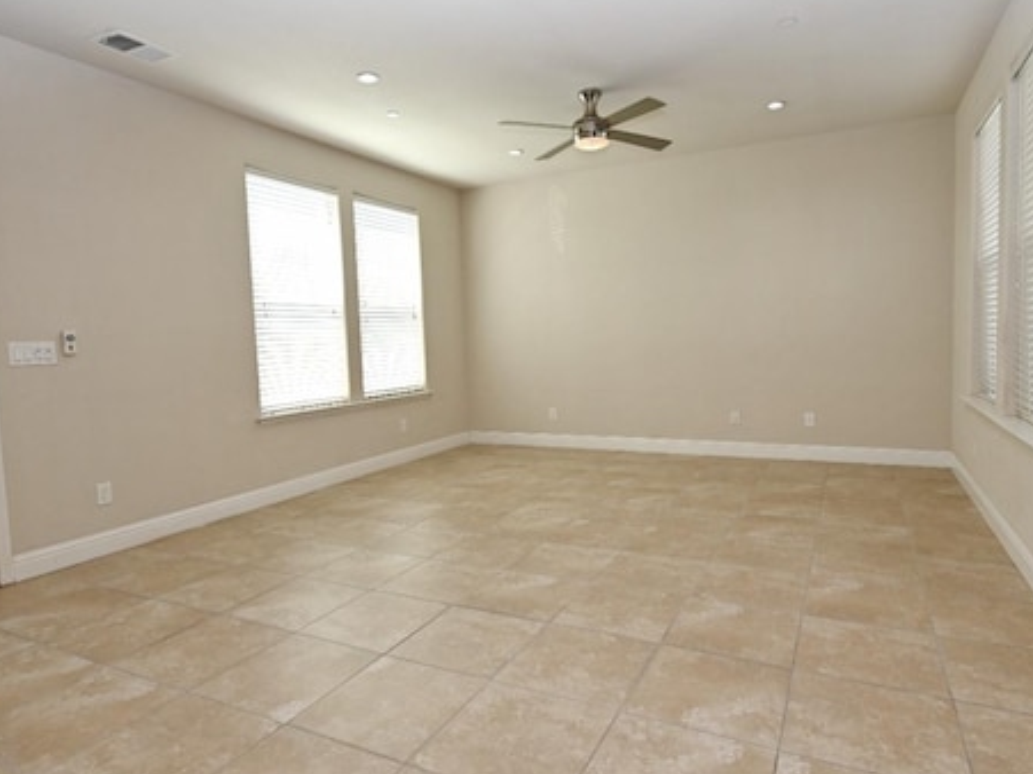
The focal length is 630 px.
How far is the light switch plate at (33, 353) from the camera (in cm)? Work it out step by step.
Edge pixels: (7, 354), (58, 353)
True size ≈ 27.4 cm
Apparent size = √((58 − 7)² + (354 − 353)²) = 51 px
Distance from the camera = focal length × true size / apparent size = 630 × 27.4 / 51 = 338.5 cm
